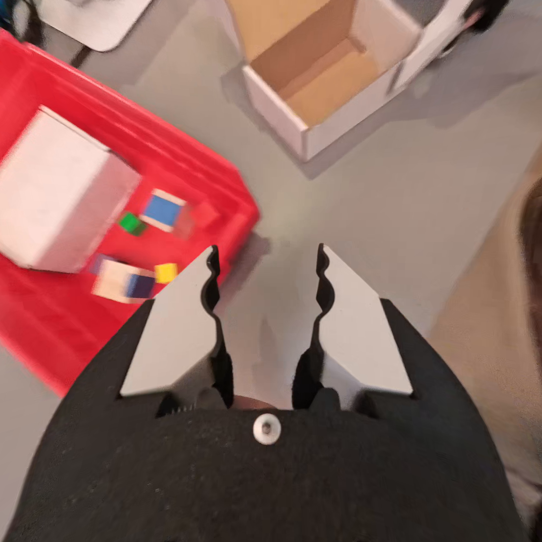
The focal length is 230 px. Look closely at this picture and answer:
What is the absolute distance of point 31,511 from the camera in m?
0.042

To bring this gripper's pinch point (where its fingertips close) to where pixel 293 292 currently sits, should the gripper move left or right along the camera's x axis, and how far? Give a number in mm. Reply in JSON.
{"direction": "right", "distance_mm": 25}

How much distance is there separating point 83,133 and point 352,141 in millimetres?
304

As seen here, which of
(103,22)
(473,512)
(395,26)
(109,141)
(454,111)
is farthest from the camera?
(103,22)

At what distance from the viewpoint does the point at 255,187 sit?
279 millimetres

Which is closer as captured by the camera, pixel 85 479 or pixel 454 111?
pixel 85 479

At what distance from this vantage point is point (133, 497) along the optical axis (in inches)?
1.59

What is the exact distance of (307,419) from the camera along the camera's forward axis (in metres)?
0.051

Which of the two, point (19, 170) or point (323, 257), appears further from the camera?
point (19, 170)

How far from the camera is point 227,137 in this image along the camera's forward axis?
0.961 ft

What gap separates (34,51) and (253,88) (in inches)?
8.03

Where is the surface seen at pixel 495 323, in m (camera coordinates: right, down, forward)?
(0.264, 0.062, 0.267)

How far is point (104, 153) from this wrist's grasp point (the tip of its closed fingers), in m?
0.229

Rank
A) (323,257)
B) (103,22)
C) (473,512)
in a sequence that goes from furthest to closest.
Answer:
(103,22), (323,257), (473,512)

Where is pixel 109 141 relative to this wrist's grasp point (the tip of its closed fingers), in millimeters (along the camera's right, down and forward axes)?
(-217, -159, 153)

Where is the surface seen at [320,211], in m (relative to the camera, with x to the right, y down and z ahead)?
(0.058, -0.069, 0.266)

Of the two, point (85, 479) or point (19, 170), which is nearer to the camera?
point (85, 479)

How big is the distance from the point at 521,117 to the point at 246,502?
413 millimetres

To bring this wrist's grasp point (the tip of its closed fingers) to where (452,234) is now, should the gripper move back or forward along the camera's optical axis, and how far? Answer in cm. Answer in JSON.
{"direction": "forward", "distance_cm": 9.2}

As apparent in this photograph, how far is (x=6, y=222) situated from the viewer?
246 millimetres

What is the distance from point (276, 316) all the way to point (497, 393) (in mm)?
266

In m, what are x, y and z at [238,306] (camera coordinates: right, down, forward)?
(-0.038, 0.041, 0.263)

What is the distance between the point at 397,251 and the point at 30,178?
410 millimetres

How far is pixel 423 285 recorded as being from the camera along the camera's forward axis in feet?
0.793

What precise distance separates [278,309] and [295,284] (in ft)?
0.112

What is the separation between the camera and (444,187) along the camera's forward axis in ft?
0.830

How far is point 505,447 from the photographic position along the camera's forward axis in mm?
254
